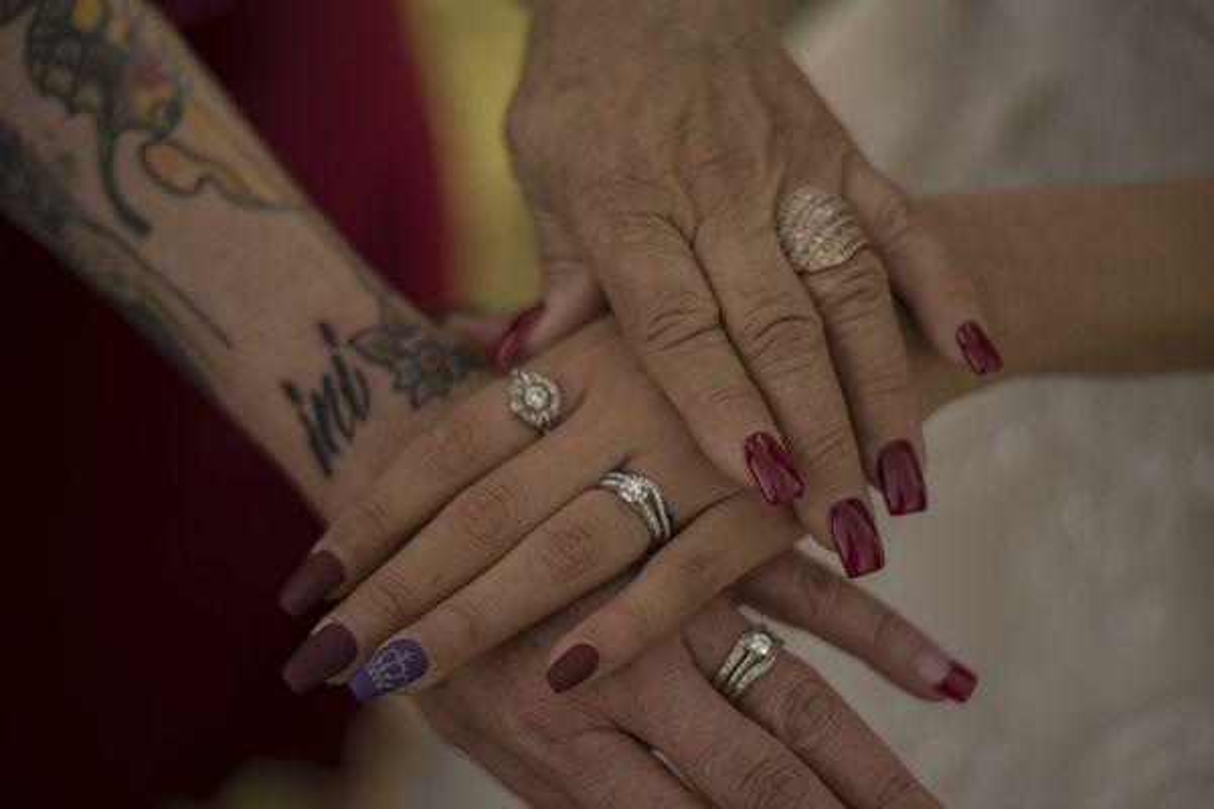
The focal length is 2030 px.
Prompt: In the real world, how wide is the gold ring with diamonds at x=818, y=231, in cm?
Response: 2.0 cm

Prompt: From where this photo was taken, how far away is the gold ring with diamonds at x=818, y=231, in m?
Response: 0.447 m

